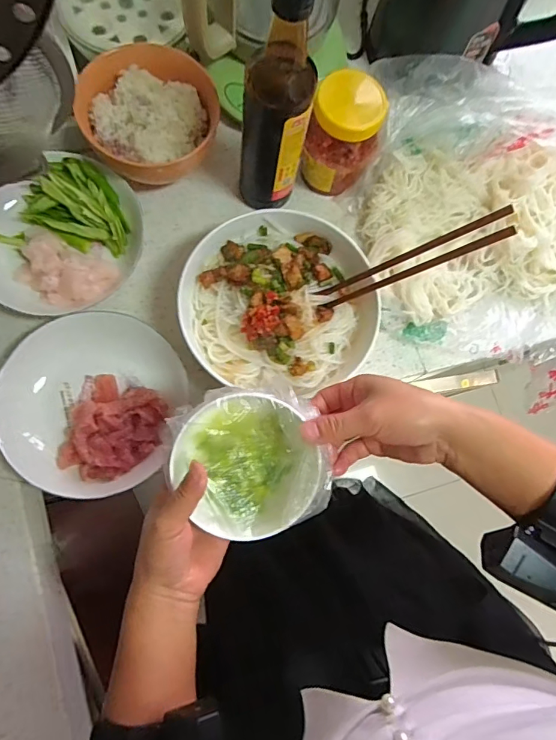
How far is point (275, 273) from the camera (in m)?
0.450
